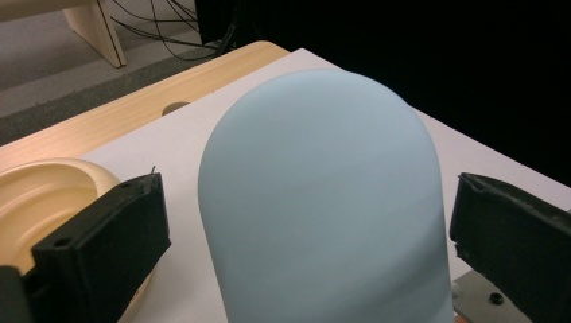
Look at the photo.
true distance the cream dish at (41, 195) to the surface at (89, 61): 70.8 inches
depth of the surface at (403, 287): 3.3 inches
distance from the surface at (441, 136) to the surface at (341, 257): 15.0 inches
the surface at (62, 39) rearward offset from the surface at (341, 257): 66.2 inches
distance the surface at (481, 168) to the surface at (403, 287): 13.9 inches
